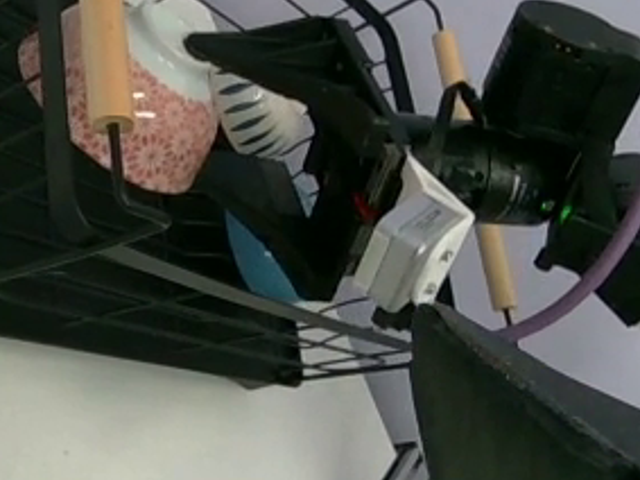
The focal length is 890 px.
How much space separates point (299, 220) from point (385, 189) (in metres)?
0.07

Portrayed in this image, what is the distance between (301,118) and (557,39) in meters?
0.34

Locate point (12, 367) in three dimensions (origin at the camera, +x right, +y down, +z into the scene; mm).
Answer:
(-198, 83, 552)

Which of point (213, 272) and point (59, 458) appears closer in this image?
point (59, 458)

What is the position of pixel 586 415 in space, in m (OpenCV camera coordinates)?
(0.028, 0.019, 0.099)

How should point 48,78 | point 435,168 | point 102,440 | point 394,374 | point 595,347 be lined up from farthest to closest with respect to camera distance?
point 394,374 > point 595,347 > point 102,440 > point 435,168 > point 48,78

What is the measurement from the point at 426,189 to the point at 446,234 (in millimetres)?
28

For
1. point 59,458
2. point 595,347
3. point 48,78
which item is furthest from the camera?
point 595,347

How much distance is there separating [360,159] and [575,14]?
133 mm

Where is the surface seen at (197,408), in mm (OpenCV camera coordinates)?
(-99, 135, 709)

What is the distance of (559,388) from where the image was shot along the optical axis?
0.11 m

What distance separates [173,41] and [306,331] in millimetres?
441

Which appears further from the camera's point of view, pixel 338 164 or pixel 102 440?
pixel 102 440

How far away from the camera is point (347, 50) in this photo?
0.45 meters

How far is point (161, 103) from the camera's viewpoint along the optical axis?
420mm

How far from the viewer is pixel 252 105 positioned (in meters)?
0.72

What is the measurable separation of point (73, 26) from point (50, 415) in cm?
28.3

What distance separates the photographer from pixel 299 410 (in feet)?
2.77

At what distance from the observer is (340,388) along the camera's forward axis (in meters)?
0.92

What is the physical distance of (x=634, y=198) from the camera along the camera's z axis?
47.3cm

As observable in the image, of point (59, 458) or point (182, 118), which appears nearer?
point (182, 118)

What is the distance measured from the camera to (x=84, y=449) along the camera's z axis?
589 millimetres

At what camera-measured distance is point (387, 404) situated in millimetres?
1012
